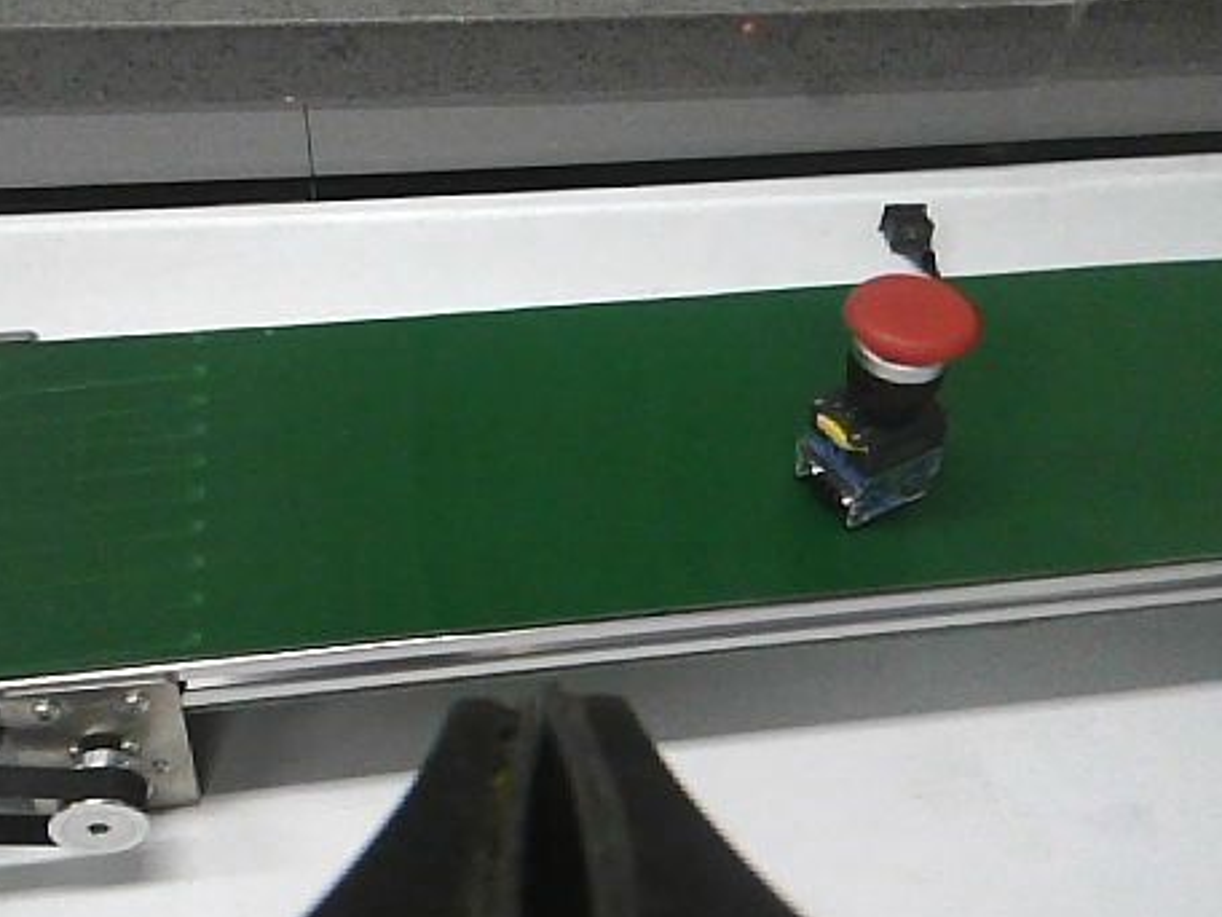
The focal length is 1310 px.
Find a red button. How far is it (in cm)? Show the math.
Location: (915, 320)
Edges: (845, 319), (979, 319)
Size in pixels = 979 - 845 = 134 px
True size ≈ 3.8 cm
Depth = focal length × true size / size in pixels = 1310 × 3.8 / 134 = 37.1 cm
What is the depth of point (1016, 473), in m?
0.441
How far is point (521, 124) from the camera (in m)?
0.641
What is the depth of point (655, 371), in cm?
47.1
